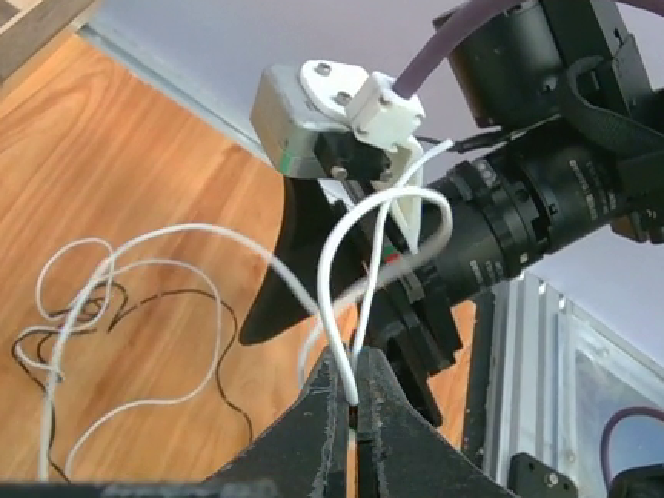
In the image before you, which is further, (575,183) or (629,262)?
(629,262)

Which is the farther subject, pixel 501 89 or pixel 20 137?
pixel 20 137

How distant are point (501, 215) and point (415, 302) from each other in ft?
0.173

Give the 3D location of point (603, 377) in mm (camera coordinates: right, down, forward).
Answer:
(277, 131, 660)

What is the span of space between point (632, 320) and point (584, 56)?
0.509 meters

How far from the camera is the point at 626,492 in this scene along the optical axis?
0.412m

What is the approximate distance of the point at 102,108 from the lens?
0.478 meters

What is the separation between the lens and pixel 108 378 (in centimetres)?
37.8

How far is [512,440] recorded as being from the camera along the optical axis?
53.6cm

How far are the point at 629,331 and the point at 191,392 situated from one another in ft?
1.680

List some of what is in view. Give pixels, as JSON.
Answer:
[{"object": "white cable", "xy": [157, 229]}]

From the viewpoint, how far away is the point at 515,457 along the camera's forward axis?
1.713ft

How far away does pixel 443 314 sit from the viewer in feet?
0.942

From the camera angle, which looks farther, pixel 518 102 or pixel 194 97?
pixel 194 97

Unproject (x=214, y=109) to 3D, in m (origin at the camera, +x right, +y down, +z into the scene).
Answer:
(-0.100, -0.118, 0.578)

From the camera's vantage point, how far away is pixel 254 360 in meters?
0.440

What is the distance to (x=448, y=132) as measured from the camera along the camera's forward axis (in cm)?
58.8

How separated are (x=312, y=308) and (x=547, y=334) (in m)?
0.369
